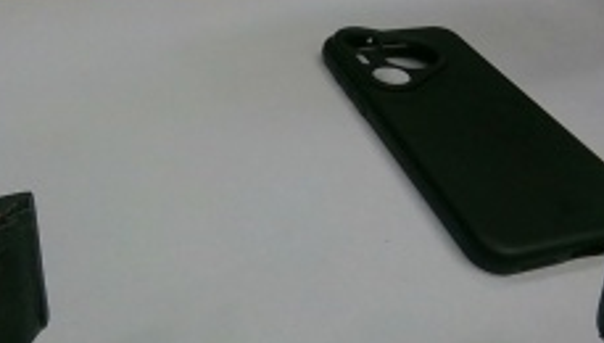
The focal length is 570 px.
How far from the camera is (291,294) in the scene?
18.1 cm

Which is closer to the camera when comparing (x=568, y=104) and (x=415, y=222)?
(x=415, y=222)

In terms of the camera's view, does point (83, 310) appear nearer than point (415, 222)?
Yes

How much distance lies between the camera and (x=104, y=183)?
0.214m

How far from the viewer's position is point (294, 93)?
0.904 ft

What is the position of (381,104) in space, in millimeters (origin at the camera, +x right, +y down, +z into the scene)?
(34, -29, 255)

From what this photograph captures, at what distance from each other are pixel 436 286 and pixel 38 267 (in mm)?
135

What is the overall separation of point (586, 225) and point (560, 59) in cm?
15.1

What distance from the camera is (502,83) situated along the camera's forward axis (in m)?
0.278

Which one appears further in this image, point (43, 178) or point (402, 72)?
point (402, 72)

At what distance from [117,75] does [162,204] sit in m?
0.098

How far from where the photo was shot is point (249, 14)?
34.0 centimetres

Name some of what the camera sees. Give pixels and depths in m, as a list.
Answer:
- black phone case (468,146): 0.236 m

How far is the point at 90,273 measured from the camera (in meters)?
0.180

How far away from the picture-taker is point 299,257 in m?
0.193

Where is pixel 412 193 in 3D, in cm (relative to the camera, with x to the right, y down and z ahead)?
(4.2, 0.9, 22.4)

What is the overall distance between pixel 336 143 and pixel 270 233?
6.2 centimetres

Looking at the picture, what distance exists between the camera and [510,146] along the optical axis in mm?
239
